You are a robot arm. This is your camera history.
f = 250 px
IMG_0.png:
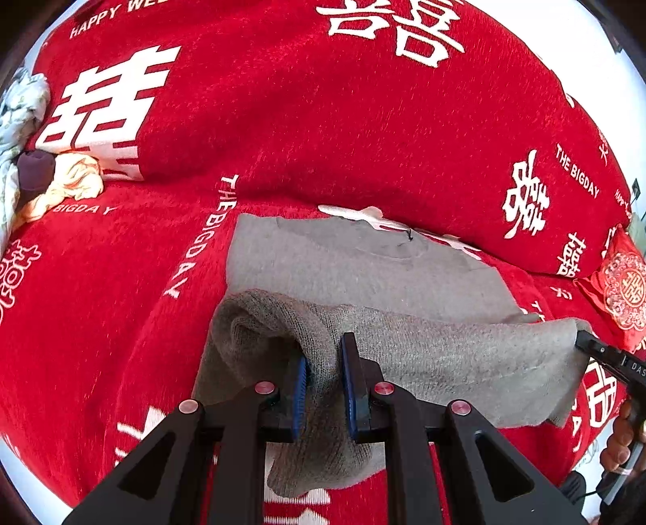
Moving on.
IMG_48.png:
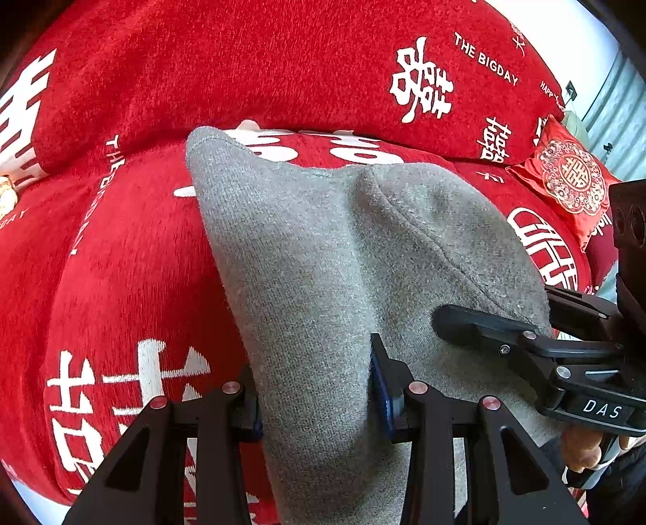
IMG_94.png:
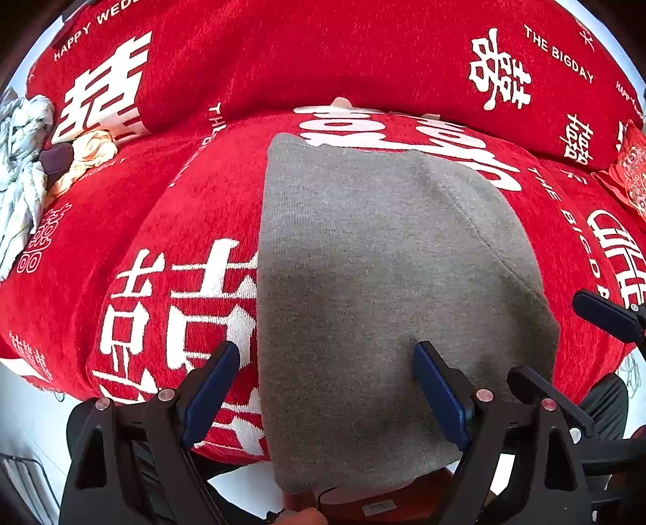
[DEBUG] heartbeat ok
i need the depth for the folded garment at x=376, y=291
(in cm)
Looks like 13.5 cm.
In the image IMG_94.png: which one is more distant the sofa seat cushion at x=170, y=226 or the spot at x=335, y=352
Farther: the sofa seat cushion at x=170, y=226
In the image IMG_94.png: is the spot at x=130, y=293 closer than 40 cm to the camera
Yep.
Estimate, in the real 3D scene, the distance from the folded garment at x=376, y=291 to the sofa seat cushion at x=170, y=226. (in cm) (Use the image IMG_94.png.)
It's about 22.8 cm.
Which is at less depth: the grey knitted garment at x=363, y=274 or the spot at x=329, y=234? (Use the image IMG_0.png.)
The grey knitted garment at x=363, y=274 is nearer the lens.
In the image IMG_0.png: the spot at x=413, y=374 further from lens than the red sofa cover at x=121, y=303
Nope.
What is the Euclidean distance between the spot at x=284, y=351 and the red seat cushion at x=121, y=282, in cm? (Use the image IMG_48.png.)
approx 19.6 cm
